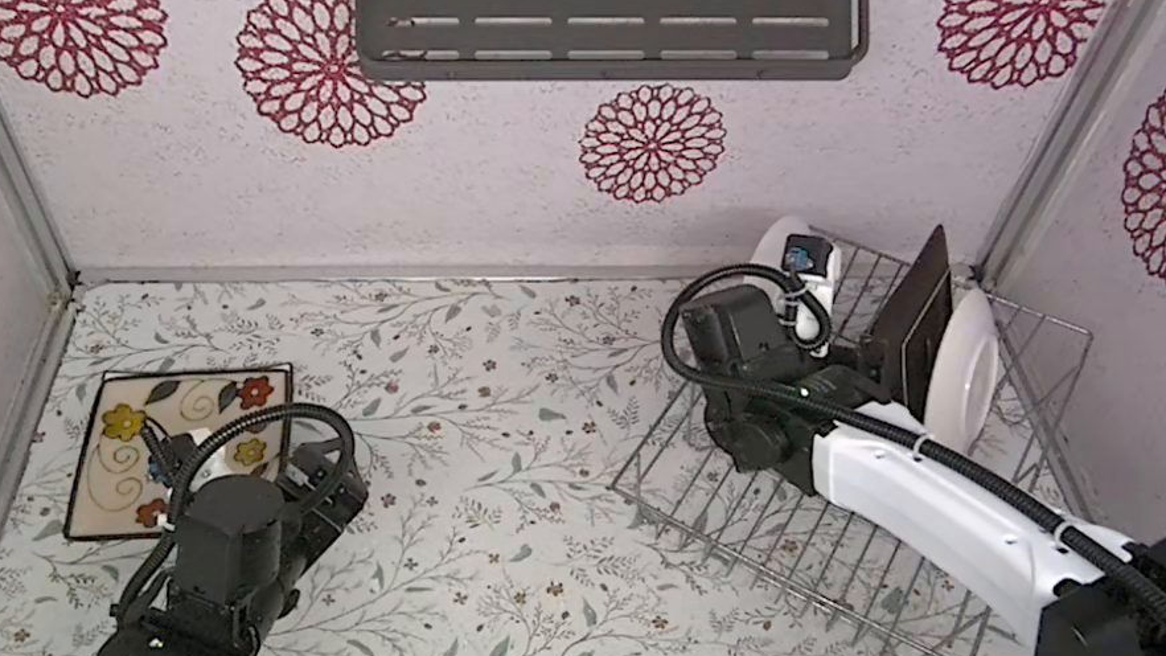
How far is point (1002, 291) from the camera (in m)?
1.280
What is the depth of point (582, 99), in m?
1.097
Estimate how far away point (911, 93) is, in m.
1.096
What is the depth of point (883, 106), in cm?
111.2
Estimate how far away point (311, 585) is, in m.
0.973
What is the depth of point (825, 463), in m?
0.621
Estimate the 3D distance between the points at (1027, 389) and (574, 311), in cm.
55.5
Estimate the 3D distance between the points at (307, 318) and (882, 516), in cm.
76.4
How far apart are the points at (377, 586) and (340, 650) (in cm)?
7.3
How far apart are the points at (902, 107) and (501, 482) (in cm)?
61.9
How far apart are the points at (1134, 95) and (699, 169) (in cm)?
45.1
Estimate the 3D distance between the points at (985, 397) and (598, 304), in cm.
43.9
